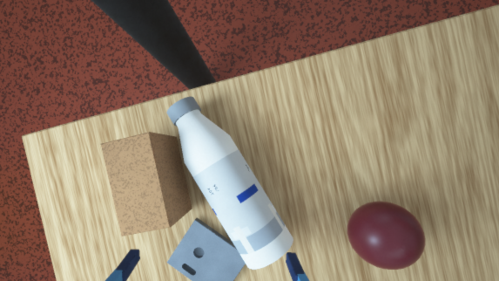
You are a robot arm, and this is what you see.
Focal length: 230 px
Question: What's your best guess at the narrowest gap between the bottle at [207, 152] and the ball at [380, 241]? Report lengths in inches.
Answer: 2

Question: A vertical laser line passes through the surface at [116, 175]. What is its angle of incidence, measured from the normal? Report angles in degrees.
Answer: 0

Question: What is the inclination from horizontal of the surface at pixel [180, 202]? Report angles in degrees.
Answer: 90

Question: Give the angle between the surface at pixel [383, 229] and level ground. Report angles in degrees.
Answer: 35

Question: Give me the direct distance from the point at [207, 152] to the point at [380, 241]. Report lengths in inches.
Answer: 6

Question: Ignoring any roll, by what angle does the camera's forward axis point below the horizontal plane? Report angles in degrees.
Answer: 87

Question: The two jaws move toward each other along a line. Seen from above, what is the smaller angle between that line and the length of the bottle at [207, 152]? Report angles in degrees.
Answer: 57

